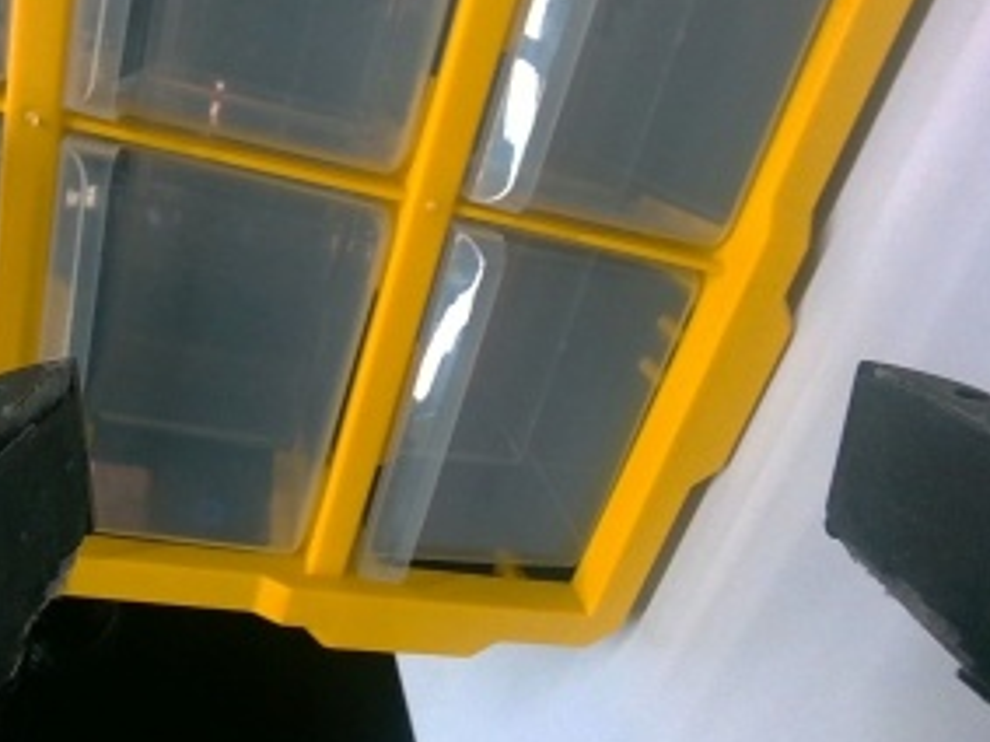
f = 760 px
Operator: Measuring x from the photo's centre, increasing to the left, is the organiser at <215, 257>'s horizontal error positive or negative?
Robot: positive
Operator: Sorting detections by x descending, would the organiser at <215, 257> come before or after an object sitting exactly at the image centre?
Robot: after
